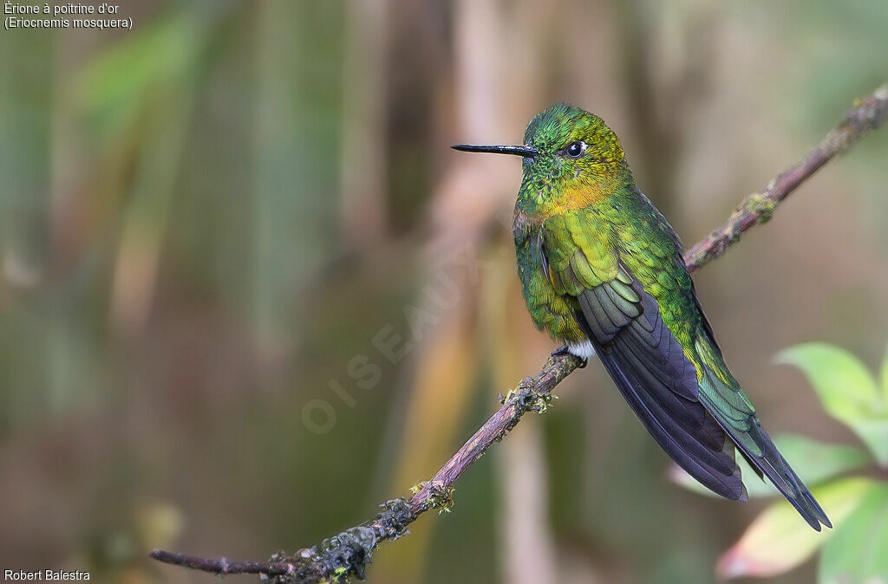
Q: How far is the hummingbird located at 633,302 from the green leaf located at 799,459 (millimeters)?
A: I get 72 mm.
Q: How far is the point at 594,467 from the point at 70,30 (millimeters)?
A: I get 209 mm.
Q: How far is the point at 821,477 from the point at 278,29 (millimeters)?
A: I get 205 mm.
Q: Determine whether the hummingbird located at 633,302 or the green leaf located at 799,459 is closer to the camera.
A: The hummingbird is closer to the camera.
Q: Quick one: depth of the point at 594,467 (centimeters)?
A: Close to 37.5 cm.
